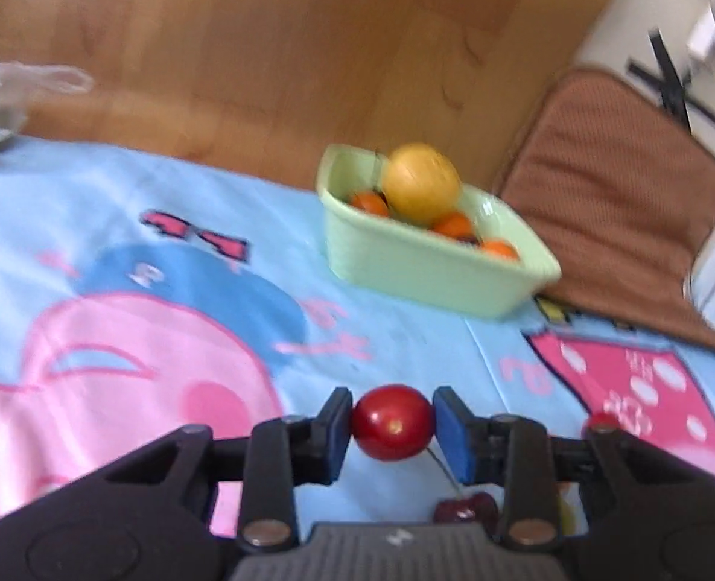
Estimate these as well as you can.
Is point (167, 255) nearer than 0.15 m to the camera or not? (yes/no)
No.
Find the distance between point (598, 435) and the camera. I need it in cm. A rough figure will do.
9 cm from the camera.
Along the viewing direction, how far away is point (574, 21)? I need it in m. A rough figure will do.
I'd say 0.36 m.
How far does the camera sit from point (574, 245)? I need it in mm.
498 mm from the camera.
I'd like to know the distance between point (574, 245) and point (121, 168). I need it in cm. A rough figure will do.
49 cm or so.
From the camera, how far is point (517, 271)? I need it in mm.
Somewhere near 270 mm.
